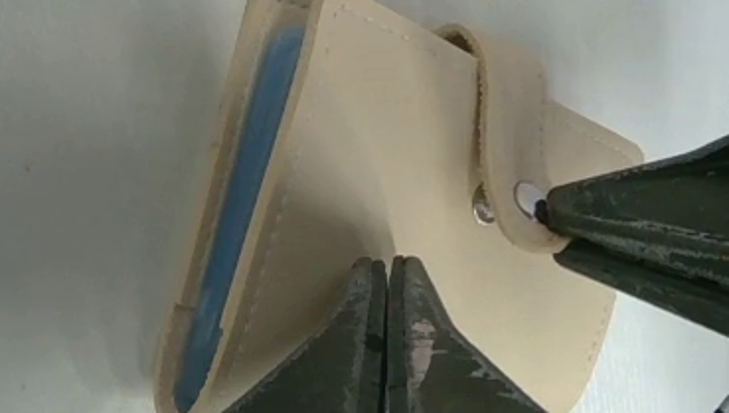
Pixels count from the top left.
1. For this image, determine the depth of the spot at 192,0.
13.6 centimetres.
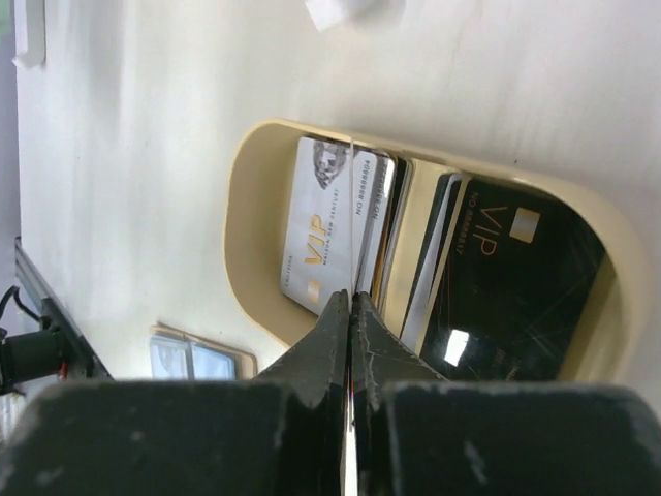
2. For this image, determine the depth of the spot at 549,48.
15.5 centimetres.
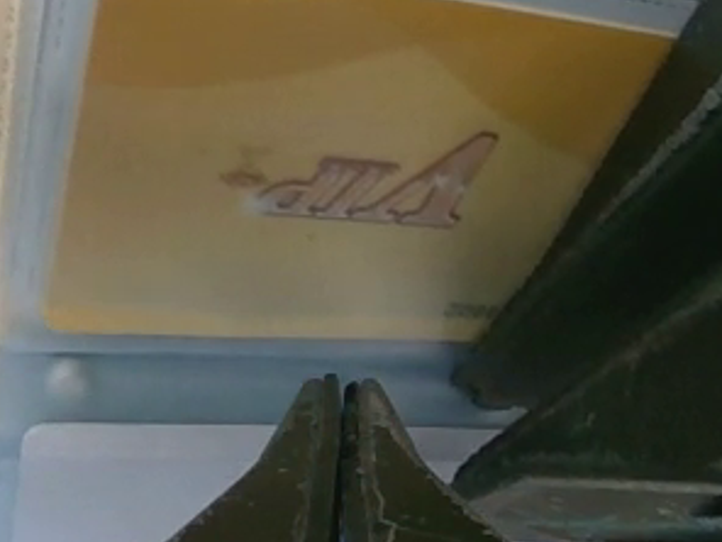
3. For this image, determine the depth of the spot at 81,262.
12.9 centimetres.
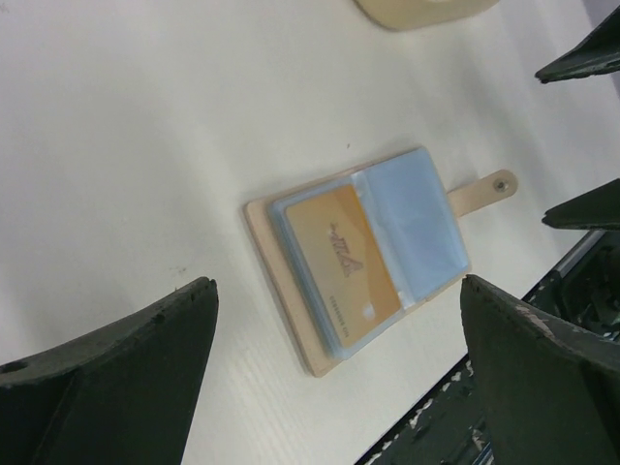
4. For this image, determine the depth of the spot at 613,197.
24.0 centimetres.
